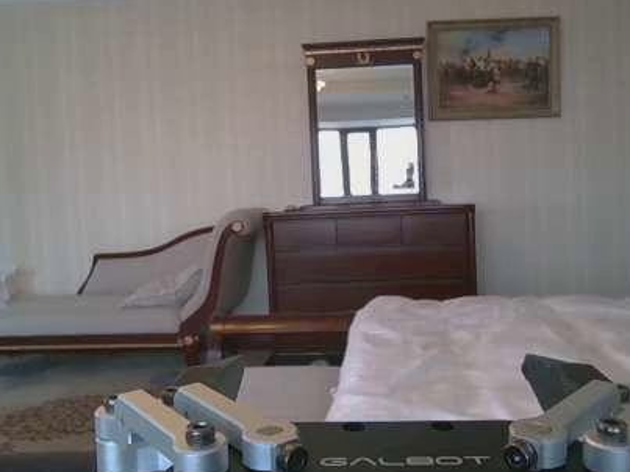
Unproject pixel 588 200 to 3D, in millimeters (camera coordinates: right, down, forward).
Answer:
(1715, -221, 3757)

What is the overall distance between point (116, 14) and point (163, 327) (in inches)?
81.48

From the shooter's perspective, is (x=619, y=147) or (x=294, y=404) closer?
(x=294, y=404)

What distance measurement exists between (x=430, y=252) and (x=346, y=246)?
18.42 inches

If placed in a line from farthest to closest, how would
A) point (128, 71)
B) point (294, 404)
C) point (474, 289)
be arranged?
point (128, 71)
point (474, 289)
point (294, 404)

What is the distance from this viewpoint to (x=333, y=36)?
3.851 metres

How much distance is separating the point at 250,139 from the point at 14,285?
1837 mm

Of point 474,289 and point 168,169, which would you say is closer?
point 474,289

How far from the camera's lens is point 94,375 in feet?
11.527

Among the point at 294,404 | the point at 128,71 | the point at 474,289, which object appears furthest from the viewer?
the point at 128,71

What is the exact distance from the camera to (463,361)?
122.3 cm

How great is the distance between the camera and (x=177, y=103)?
3.980 meters

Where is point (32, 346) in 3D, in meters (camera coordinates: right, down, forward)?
(-1.517, 0.592, 3.411)

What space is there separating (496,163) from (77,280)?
280.5 centimetres

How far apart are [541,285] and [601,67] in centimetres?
140.2

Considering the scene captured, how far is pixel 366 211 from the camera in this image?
11.185ft

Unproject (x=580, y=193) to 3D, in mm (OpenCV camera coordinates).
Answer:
(1665, -270, 3758)

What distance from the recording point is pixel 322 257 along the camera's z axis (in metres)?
3.444

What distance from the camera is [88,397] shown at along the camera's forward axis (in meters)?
3.146

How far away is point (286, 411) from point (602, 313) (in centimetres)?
87.5

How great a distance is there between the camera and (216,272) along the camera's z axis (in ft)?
10.647

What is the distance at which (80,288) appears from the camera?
13.239ft
